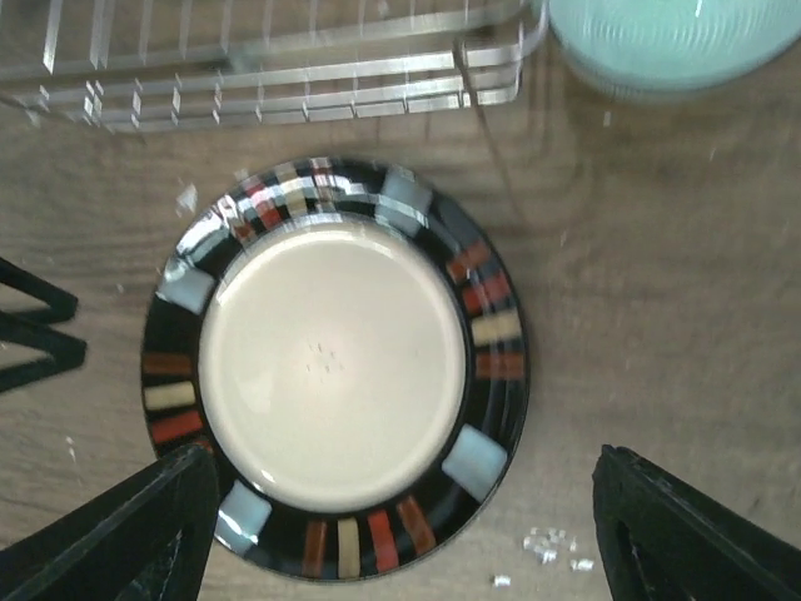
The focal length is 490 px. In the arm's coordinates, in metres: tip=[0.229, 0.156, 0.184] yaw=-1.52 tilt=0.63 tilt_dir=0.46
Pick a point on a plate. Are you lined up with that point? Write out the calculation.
Plate: at (334, 343)
Where the gripper would land if it went straight down: (490, 411)
Offset right in the image ≈ -0.086 m
Offset up in the image ≈ 0.033 m
Image right, in the arm's axes = (cos(yaw), sin(yaw)) = (cos(-1.52), sin(-1.52)) = (0.051, -0.999)
Image up, in the arm's axes = (-sin(yaw), cos(yaw)) = (0.999, 0.051)
Move = offset right · image right + offset up · image up = -0.086 · (0.051, -0.999) + 0.033 · (0.999, 0.051) = (0.029, 0.088) m
New position = tip + move = (0.229, 0.156) + (0.029, 0.088) = (0.258, 0.244) m
Distance to move = √(0.029² + 0.088²) = 0.093 m
Lined up (within 0.02 m)? 0.093 ≥ 0.02, so no
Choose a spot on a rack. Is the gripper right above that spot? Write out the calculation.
Rack: at (148, 65)
Where the gripper would land if it went straight down: (490, 411)
Offset right in the image ≈ -0.236 m
Offset up in the image ≈ 0.231 m
Image right, in the arm's axes = (cos(yaw), sin(yaw)) = (cos(-1.52), sin(-1.52)) = (0.051, -0.999)
Image up, in the arm's axes = (-sin(yaw), cos(yaw)) = (0.999, 0.051)
Move = offset right · image right + offset up · image up = -0.236 · (0.051, -0.999) + 0.231 · (0.999, 0.051) = (0.219, 0.248) m
New position = tip + move = (0.229, 0.156) + (0.219, 0.248) = (0.448, 0.404) m
Distance to move = √(0.219² + 0.248²) = 0.331 m
Lined up (within 0.02 m)? 0.331 ≥ 0.02, so no
